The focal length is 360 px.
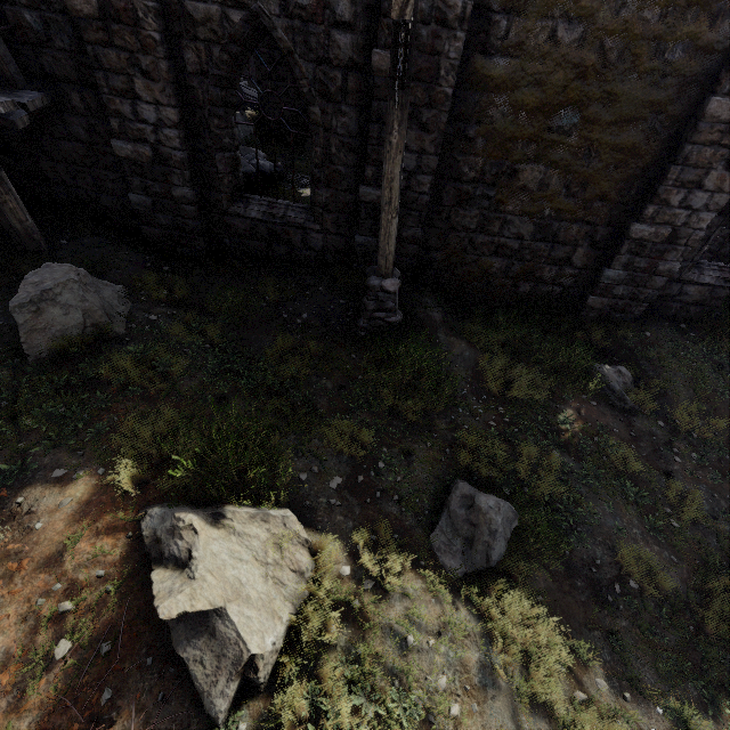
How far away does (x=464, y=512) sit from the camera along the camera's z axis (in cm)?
474

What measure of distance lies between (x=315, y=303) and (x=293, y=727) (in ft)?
21.1

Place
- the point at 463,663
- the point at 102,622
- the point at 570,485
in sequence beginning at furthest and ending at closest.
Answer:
the point at 570,485
the point at 463,663
the point at 102,622

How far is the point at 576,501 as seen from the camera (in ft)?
17.5

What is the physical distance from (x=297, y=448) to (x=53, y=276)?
435 cm

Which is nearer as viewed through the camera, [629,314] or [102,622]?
[102,622]

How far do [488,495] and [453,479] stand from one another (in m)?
0.57

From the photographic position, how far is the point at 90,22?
568 cm

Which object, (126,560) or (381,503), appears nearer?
(126,560)

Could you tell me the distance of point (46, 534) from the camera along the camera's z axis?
3584 millimetres

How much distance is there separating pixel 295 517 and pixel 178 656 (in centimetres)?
146

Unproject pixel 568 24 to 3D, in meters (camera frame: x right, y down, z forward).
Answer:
(3.06, -5.12, 5.49)

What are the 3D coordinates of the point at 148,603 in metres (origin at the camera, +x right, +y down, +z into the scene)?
(-1.95, 2.16, 3.29)

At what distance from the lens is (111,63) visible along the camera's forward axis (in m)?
6.01

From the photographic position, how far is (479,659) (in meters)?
3.55

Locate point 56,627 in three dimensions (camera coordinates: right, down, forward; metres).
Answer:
(-2.64, 2.25, 3.13)

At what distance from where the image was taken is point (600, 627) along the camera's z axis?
4340 mm

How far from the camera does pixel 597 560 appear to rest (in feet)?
15.9

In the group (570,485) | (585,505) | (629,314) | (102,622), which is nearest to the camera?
(102,622)

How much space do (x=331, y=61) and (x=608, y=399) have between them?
25.9 ft

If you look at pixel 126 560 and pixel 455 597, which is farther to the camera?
pixel 455 597

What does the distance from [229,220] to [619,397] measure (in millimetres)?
8827

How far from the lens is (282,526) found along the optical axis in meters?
3.82
